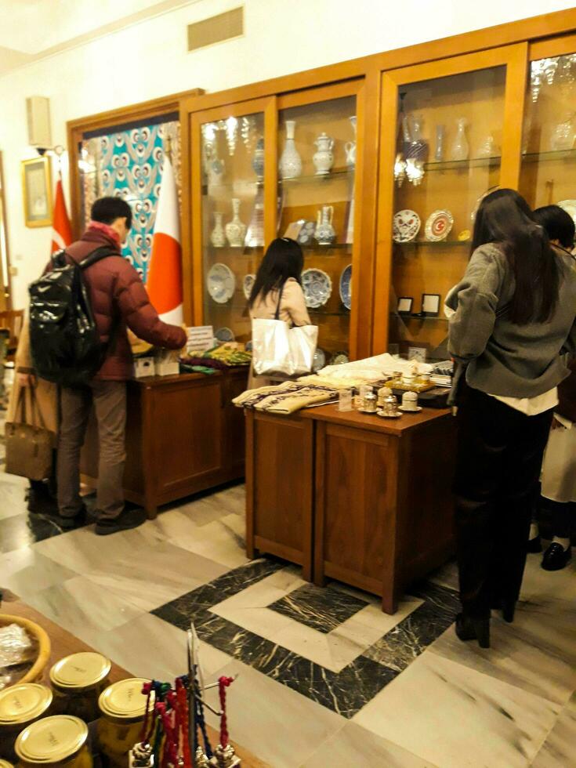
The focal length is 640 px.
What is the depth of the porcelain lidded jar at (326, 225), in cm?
369.1
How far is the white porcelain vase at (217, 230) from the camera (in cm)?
419.1
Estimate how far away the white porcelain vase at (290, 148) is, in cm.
371.7
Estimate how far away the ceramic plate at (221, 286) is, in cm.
423.4
